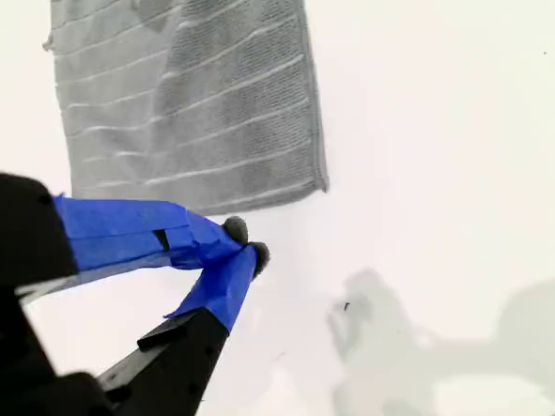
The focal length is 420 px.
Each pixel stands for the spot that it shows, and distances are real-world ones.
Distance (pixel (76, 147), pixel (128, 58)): 5.0in
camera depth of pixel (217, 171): 12.6in
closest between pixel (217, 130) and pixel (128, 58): pixel (217, 130)
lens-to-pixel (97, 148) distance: 16.9in
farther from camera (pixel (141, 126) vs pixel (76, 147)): pixel (76, 147)
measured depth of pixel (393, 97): 9.1in
